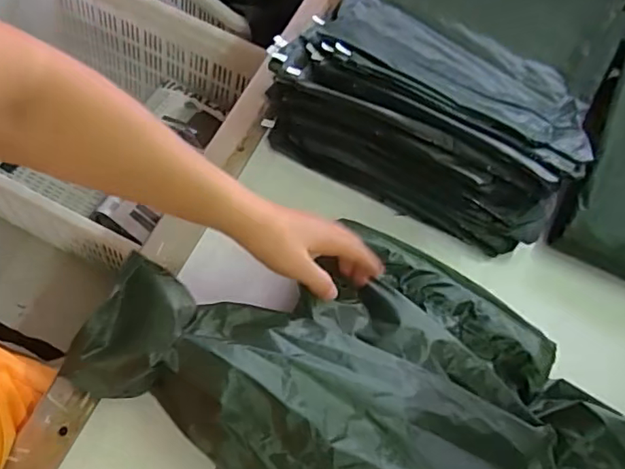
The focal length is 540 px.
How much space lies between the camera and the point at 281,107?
25.14 inches

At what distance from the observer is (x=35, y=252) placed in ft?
4.474

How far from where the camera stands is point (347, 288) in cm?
53.8

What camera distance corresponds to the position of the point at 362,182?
0.640 m

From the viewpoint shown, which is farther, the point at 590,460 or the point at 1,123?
the point at 590,460

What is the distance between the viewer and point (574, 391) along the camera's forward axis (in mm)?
576

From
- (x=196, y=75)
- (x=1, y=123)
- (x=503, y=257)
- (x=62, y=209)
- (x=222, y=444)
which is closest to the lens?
(x=1, y=123)

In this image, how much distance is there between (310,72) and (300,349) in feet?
1.067

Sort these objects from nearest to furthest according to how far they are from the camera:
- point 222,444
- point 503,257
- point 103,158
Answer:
point 103,158 → point 222,444 → point 503,257

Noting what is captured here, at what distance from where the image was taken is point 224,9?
129.4cm

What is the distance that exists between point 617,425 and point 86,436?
1.620 ft

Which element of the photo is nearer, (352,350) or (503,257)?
(352,350)

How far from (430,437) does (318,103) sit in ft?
1.183

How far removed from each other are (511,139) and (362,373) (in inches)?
11.96

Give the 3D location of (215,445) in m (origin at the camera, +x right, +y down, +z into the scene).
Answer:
(-0.075, 0.166, 0.400)

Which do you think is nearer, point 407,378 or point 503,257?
point 407,378

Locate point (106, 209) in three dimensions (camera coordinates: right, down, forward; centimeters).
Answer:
(-44.7, -5.7, 111.6)

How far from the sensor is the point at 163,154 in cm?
37.9

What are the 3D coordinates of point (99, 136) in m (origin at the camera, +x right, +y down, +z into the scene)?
(-0.143, -0.066, 0.350)

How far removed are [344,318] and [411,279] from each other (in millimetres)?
85

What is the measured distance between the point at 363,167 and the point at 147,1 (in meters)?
0.899

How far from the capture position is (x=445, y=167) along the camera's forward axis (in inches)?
23.87

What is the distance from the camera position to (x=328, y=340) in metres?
0.450
